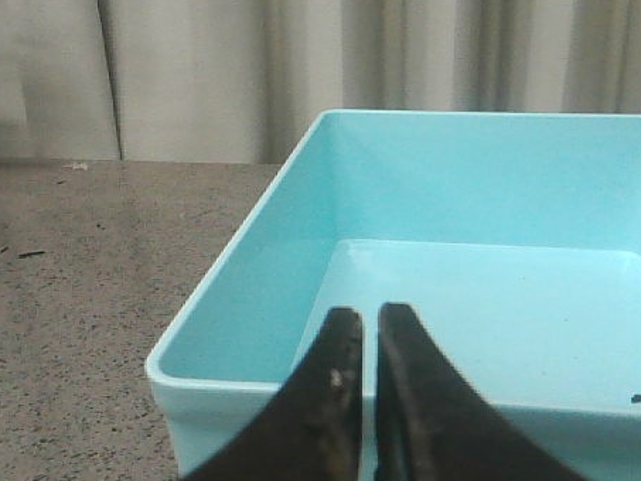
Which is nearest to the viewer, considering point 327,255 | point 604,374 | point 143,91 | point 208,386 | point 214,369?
point 208,386

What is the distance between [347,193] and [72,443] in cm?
24.0

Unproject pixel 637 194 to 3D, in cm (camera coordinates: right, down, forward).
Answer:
(21.4, -3.1, 46.0)

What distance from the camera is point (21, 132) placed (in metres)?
0.74

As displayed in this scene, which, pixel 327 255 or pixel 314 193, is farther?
pixel 327 255

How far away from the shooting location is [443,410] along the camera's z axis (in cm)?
7.8

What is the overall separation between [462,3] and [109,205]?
359 mm

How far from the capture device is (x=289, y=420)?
77 millimetres

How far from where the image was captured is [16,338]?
444mm

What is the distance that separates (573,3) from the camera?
0.58m

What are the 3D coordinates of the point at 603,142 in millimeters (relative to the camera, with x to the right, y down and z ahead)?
(188, -65, 451)

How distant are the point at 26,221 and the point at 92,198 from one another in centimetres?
6.0

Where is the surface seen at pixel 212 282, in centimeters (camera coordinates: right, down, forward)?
(-4.1, 1.6, 27.1)

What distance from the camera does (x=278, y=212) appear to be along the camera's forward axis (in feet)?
1.19

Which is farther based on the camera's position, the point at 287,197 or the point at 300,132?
the point at 300,132

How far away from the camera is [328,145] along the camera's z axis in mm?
480

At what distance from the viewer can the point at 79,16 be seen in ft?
2.19

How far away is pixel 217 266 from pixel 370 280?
198mm

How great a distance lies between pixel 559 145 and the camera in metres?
0.46

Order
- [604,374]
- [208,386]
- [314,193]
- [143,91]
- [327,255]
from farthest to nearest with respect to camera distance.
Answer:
1. [143,91]
2. [327,255]
3. [314,193]
4. [604,374]
5. [208,386]

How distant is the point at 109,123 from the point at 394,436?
0.68m

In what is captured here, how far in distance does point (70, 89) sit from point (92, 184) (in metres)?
0.11
